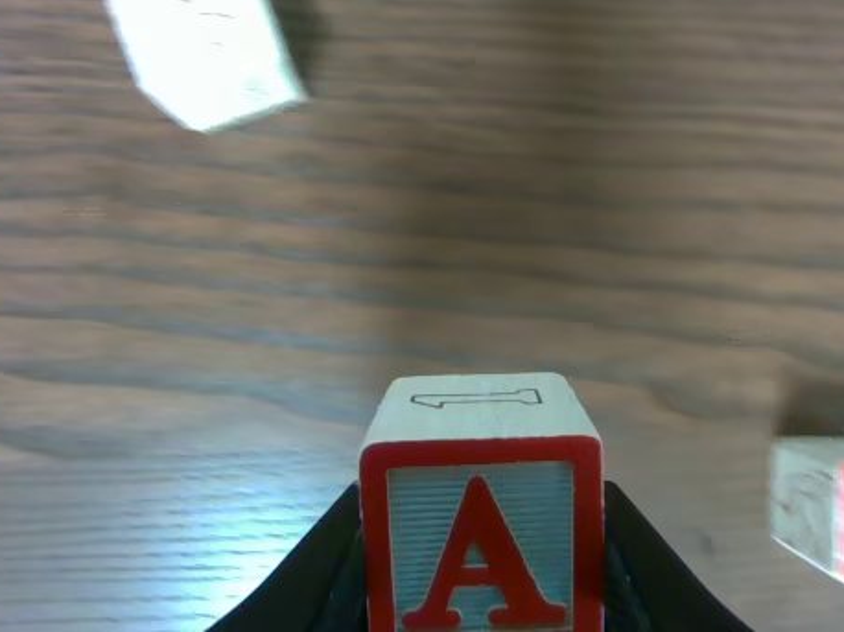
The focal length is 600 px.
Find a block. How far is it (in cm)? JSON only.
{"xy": [481, 450], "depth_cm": 7.2}
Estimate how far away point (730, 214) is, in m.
0.177
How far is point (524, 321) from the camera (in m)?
0.170
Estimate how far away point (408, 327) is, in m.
0.167
